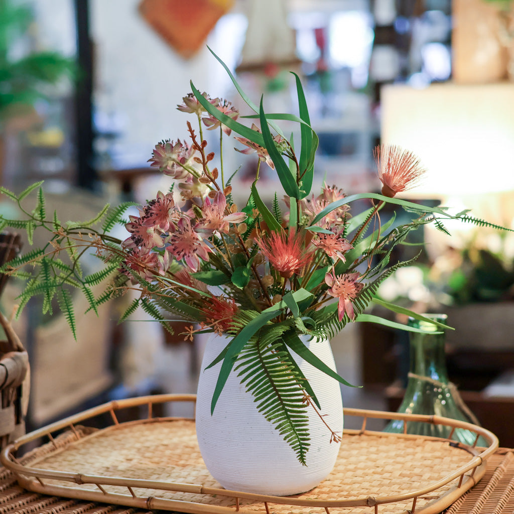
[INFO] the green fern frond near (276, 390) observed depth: 969 mm.
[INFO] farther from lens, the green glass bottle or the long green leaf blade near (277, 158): The green glass bottle.
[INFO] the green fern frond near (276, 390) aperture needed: 49 mm.
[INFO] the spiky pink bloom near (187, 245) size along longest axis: 49 mm.
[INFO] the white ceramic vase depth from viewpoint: 1033 mm.
